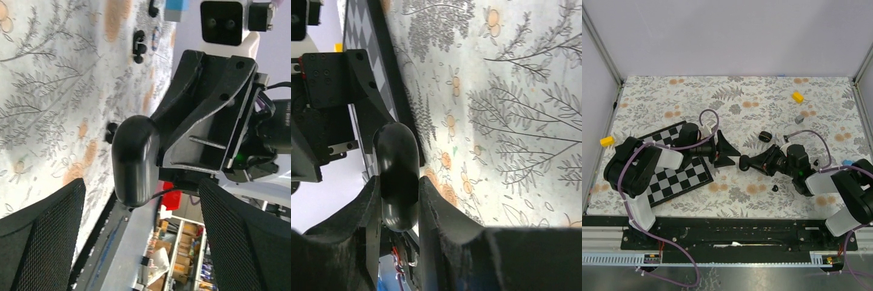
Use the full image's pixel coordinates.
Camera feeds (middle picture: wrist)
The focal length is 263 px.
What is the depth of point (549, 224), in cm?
15.2
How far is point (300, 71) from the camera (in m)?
0.233
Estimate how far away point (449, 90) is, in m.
0.228
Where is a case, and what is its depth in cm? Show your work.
Pixel: (397, 164)
Opposite edges: (392, 123), (405, 230)
Apparent size = √((405 - 392)² + (230 - 123)²) = 108 px
Physical size ≈ 6.2 cm
Distance from the camera = focal length × physical size / apparent size = 263 × 6.2 / 108 = 15.1 cm
